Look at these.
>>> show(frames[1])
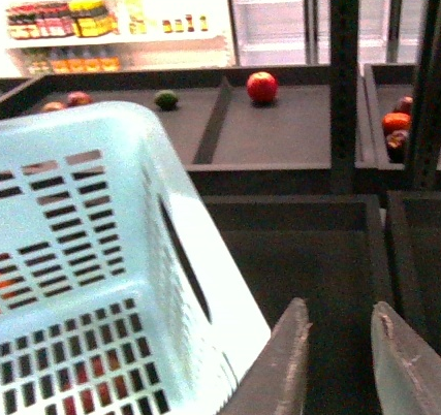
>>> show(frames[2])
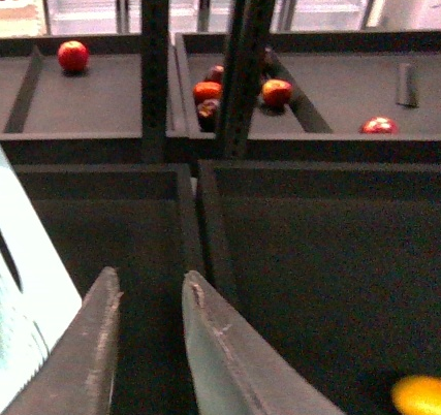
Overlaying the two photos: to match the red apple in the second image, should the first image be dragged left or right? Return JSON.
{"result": "left"}

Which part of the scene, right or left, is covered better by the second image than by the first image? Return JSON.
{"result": "right"}

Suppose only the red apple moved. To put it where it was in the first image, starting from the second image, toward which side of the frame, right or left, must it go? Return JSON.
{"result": "right"}

